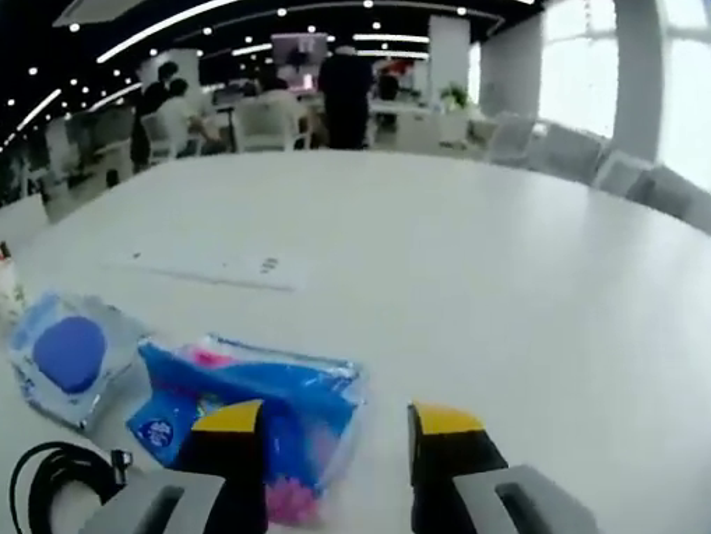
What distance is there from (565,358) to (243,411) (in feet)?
0.762

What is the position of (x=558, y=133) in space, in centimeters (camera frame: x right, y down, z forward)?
(138.5, -90.8, 151.6)

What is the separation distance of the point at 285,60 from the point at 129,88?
3.474 m

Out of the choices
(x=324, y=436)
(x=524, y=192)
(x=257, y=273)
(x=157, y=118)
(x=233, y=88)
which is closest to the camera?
(x=324, y=436)

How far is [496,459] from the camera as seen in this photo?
66mm

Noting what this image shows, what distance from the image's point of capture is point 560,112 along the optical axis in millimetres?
2526

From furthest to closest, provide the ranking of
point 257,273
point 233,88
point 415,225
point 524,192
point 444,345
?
point 233,88 > point 524,192 > point 415,225 > point 257,273 > point 444,345

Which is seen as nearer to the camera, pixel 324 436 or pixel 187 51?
pixel 324 436

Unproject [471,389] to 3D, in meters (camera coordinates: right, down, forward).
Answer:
(0.078, 0.080, 0.174)

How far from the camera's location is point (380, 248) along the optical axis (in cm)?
32.5

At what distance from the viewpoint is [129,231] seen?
0.381m

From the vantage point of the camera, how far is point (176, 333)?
8.24 inches

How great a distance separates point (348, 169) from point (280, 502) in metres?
0.592

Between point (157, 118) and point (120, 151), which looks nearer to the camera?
point (157, 118)

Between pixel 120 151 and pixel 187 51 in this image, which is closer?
pixel 120 151

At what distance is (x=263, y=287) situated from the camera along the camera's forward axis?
0.264 metres

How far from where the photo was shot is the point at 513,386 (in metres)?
0.173

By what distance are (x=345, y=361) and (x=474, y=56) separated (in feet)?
20.278

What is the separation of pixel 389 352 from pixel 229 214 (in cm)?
32.9

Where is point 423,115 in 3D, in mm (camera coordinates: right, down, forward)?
(656, -1417, 2471)

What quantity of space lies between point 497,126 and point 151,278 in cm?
229.1

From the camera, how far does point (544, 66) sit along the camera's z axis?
8.569ft

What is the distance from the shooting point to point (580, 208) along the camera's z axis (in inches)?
19.36
